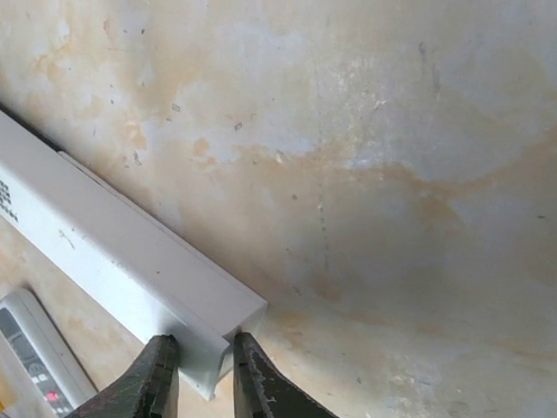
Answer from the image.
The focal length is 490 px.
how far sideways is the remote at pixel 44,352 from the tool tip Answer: 9.5 cm left
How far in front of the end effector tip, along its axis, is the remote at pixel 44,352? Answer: 6.4 cm
